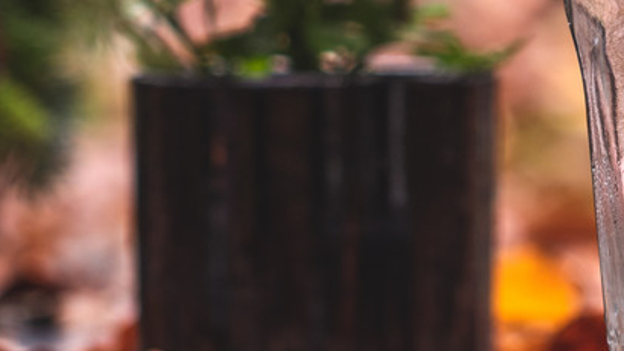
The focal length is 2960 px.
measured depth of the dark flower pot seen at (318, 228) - 1.203 m
